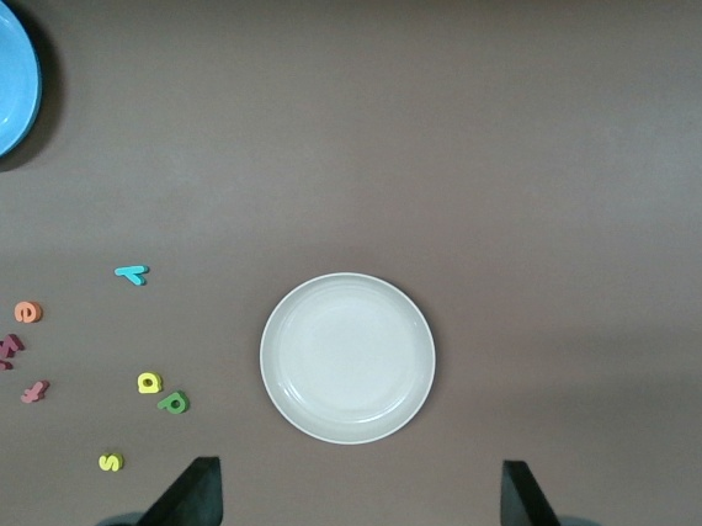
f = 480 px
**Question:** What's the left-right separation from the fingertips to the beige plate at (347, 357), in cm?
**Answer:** 4.3 cm to the left

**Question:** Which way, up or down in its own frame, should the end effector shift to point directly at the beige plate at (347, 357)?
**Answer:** down

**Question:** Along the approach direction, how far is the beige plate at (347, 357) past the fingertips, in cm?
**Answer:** 38.7 cm

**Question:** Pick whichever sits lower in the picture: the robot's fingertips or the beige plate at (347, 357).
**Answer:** the robot's fingertips

